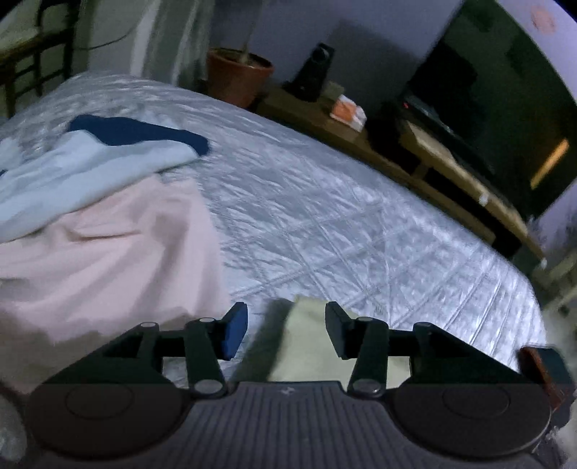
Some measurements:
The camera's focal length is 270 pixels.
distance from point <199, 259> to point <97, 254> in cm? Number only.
8.5
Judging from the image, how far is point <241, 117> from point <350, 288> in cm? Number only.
32.7
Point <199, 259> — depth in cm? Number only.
21.0
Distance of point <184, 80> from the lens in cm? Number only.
86.9
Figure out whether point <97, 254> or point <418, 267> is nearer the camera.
point <97, 254>
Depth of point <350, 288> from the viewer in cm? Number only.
27.5
